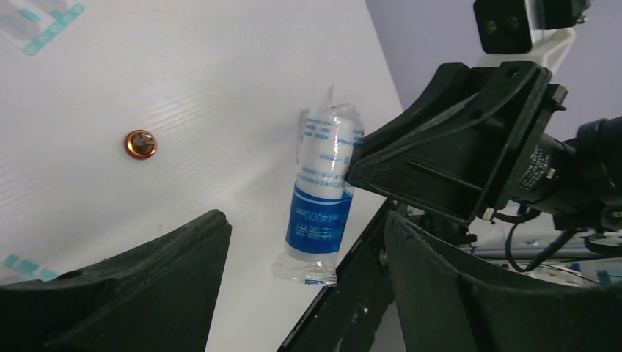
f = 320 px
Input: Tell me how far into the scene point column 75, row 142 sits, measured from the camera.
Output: Around 9.7 inches.
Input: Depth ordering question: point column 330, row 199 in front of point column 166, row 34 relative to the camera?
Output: Yes.
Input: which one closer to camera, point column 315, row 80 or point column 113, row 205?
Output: Point column 113, row 205.
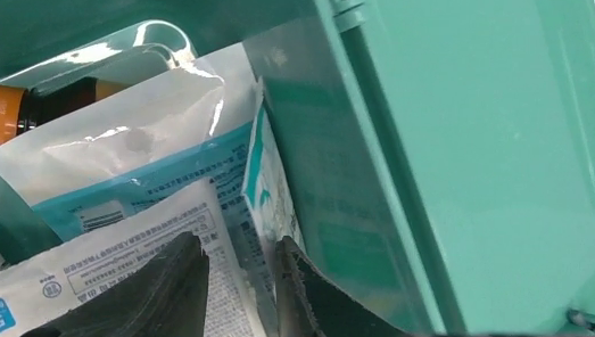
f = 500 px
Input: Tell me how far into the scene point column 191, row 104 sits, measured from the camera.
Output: Around 6.6 inches.
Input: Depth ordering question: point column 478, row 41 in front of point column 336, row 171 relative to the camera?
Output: No.
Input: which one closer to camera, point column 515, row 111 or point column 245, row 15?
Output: Point column 245, row 15.
